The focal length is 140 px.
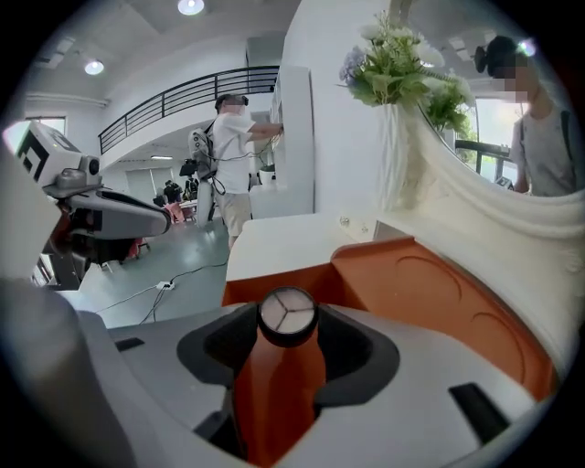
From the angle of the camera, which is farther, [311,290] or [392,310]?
[311,290]

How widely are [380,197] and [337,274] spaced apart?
20.3 cm

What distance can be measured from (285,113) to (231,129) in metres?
0.445

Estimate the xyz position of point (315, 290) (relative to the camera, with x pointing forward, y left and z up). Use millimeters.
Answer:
(167, -33, -68)

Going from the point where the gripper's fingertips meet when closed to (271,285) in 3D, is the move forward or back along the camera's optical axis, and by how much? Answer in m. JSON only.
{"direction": "forward", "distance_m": 0.045}

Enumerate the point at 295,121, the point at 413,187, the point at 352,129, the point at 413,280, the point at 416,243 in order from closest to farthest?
1. the point at 413,280
2. the point at 416,243
3. the point at 413,187
4. the point at 352,129
5. the point at 295,121

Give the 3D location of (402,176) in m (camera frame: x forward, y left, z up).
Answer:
(0.209, -0.218, 0.116)

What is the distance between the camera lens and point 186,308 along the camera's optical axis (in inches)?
38.37

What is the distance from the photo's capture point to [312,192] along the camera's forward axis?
121.7 cm

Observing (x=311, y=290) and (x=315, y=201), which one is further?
(x=315, y=201)

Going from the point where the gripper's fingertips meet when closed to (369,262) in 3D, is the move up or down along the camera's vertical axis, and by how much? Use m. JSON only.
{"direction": "up", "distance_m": 0.024}

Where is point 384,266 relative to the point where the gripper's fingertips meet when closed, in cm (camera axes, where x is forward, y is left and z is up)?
(2.6, -11.2, 2.1)

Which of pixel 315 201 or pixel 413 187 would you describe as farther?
pixel 315 201

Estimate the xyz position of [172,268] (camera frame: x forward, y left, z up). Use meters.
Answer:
(1.459, 1.528, -0.408)

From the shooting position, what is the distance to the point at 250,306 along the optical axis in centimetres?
8.9

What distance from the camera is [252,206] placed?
1.193 metres

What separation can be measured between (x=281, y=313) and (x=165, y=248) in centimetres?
282.2

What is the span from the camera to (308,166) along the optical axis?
3.645 ft

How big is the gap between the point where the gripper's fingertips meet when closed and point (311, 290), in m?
0.069

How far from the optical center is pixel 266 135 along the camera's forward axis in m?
0.967

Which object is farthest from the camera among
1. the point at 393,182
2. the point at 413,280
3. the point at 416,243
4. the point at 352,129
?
the point at 352,129

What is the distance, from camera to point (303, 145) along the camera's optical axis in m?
1.026

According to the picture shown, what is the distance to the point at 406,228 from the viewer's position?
0.590 feet

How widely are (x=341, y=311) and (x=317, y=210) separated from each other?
117.0cm

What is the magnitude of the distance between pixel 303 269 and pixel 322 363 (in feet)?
0.330

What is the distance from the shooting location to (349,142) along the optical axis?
21.75 inches

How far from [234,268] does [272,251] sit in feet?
0.302
